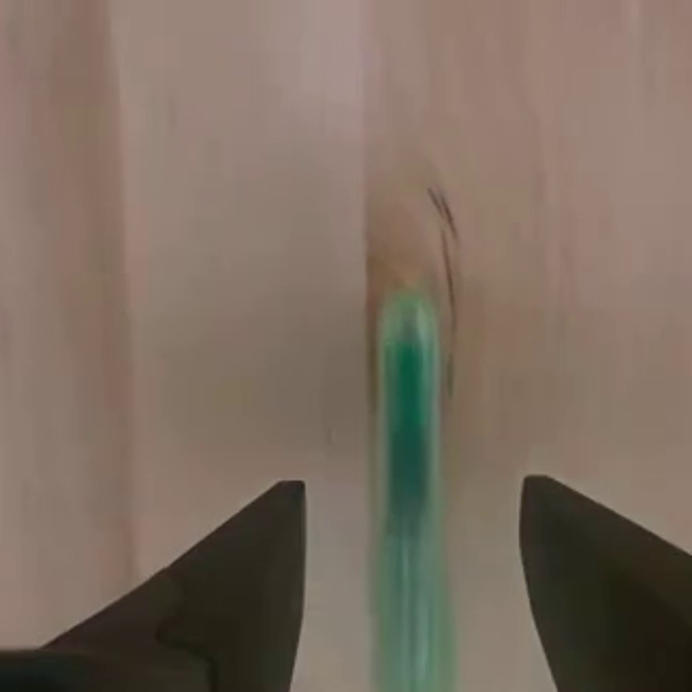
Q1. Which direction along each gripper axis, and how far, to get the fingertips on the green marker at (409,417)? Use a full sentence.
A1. Reaching the green marker at (409,417) means the fingers travel 0.1 cm to the left, 0.8 cm up and 1.7 cm forward.

